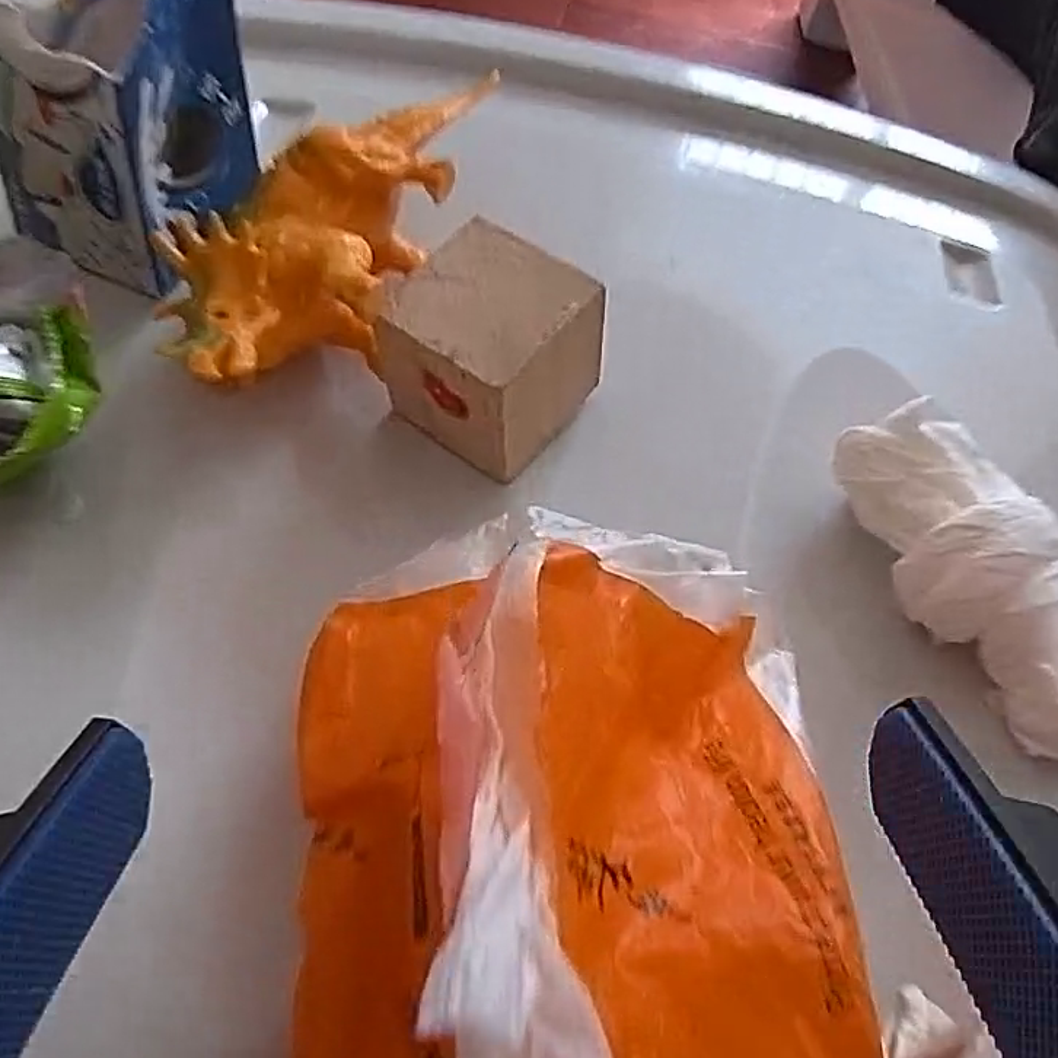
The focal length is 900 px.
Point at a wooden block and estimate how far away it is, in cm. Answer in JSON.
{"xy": [493, 344], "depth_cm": 17.0}
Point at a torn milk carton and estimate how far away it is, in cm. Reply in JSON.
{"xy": [123, 134], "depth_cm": 16.3}
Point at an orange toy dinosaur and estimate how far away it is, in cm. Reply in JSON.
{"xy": [312, 265], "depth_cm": 17.8}
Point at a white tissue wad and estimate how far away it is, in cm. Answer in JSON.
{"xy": [998, 585], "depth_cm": 15.8}
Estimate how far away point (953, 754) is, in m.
0.089
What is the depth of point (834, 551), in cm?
19.0
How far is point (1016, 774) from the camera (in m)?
0.160
